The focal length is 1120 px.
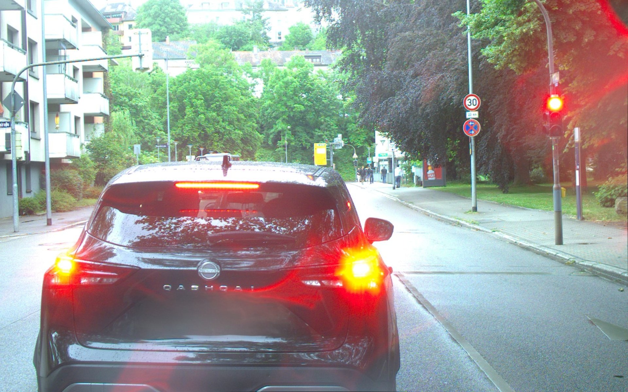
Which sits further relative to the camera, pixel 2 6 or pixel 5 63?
pixel 2 6

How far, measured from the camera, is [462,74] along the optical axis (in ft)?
146

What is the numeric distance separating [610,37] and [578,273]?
647 inches

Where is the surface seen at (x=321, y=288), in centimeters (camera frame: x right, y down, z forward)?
(5, 44, 518)

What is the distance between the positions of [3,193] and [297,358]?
39751mm

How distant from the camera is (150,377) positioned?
502 cm

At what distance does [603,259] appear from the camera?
65.2 feet

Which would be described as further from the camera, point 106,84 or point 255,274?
point 106,84

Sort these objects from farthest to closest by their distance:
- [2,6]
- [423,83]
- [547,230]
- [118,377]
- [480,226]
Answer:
[423,83] → [2,6] → [480,226] → [547,230] → [118,377]

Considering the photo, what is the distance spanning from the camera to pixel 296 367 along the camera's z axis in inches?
199

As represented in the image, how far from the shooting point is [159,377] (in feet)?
16.6

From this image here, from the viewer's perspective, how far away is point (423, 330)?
11.2 meters

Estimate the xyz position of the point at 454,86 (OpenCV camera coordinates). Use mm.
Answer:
(6434, -4709, 50432)

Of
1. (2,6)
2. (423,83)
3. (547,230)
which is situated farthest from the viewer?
(423,83)

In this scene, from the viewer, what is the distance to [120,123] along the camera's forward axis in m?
75.0

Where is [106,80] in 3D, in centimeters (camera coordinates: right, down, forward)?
(-1241, -673, 6774)

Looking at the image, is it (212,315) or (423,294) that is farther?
(423,294)

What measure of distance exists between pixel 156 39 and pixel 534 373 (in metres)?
28.1

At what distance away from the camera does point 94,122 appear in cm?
6770

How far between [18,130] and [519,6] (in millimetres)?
18112

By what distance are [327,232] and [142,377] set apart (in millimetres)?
1071

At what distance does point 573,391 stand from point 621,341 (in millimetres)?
2662

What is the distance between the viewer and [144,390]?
507 centimetres
